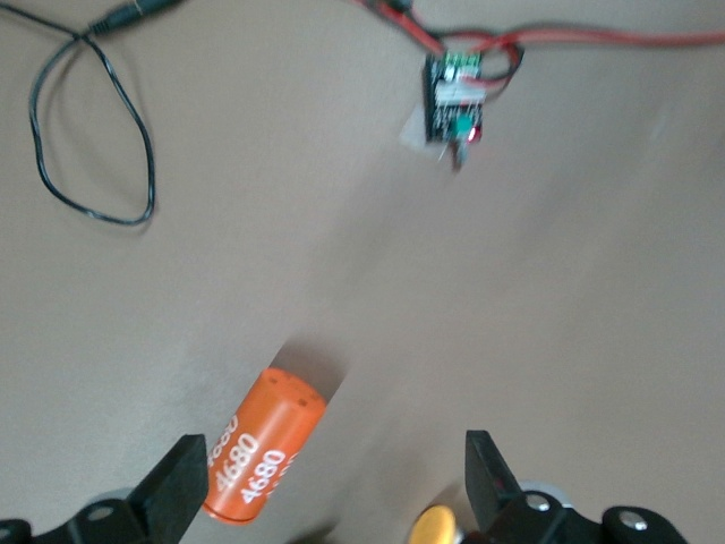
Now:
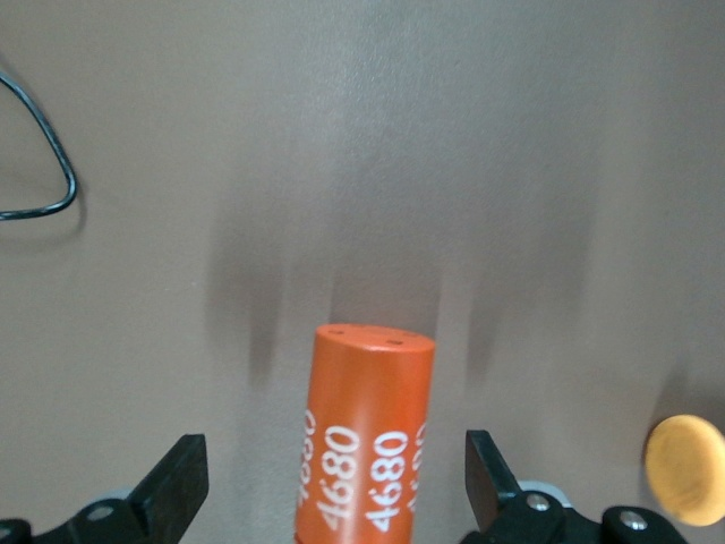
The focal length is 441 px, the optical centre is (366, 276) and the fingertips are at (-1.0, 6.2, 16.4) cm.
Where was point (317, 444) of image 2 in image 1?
[232, 439]
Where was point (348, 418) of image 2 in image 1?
[256, 433]
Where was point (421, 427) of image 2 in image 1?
[295, 454]
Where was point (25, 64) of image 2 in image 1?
[154, 110]
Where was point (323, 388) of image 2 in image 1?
[250, 407]
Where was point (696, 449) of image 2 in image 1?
[438, 529]
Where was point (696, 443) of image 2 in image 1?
[439, 526]
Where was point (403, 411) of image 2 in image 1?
[289, 442]
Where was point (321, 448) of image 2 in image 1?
[233, 442]
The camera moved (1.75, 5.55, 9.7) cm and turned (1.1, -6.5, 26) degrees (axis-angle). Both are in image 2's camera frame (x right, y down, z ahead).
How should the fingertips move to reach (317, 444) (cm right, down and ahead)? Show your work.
Same point in image 1: (232, 439)
Lens distortion: small
Without the rotation = (232, 439) rotated by (-1.1, 6.5, -26) degrees = (368, 476)
Disparity in x = 368 − 317 = 51 px
Pixels from centre = 368 − 366 = 2 px
Depth = (focal length × move right − pixels from centre × move ahead) ÷ disparity = (441 × 1.75 − 2 × 9.7) ÷ 51 = (771.75 − 19.4) ÷ 51 = 752.35 ÷ 51 = 14.8 cm
Right of the camera = (x − centre x) × depth ÷ focal length = (317 − 366) × 14.8 ÷ 441 = -1.6 cm
Down from the camera = (y − centre y) × depth ÷ focal length = (444 − 276) × 14.8 ÷ 441 = 5.6 cm
Offset = (right, down, depth) − fingertips = (-1.6, 5.6, 14.8) − (-1.0, 6.2, 16.4) = (-0.6, -0.6, -1.6) cm
Is that point where the fingertips would close? yes
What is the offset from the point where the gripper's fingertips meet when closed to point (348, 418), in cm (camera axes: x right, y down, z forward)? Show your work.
Same point in image 1: (256, 433)
Lens distortion: small
Without the rotation = (256, 433) rotated by (-1.1, 6.5, -26) degrees = (386, 462)
Disparity in y = 462 − 418 = 44 px
Pixels from centre = 462 − 276 = 186 px
Depth = (focal length × move down − pixels from centre × move ahead) ÷ disparity = (441 × 5.55 − 186 × 9.7) ÷ 44 = (2447.55 − 1804.2) ÷ 44 = 643.35 ÷ 44 = 14.6 cm
Right of the camera = (x − centre x) × depth ÷ focal length = (348 − 366) × 14.6 ÷ 441 = -0.6 cm
Down from the camera = (y − centre y) × depth ÷ focal length = (418 − 276) × 14.6 ÷ 441 = 4.7 cm
Offset = (right, down, depth) − fingertips = (-0.6, 4.7, 14.6) − (-1.0, 6.2, 16.4) = (0.4, -1.5, -1.8) cm
Is that point where the fingertips would close? maybe
